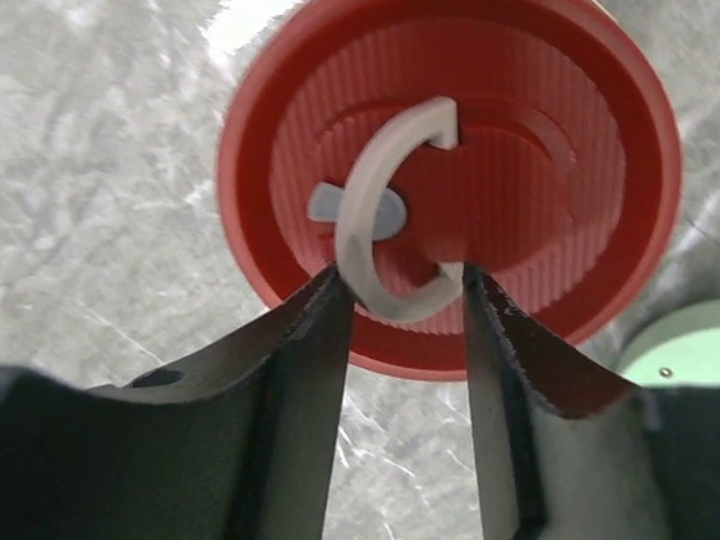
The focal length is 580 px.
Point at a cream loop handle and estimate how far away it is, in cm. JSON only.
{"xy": [430, 122], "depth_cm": 13.1}
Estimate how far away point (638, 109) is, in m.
0.133
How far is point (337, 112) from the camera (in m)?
0.137
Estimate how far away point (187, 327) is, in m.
0.244
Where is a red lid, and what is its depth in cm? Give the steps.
Location: (555, 192)
Edges: (231, 108), (681, 167)
Apparent size = √((681 - 231)² + (167 - 108)²) = 454 px
Real size ≈ 10.7 cm
Distance = focal length × real size / apparent size = 580 × 10.7 / 454 = 13.7 cm
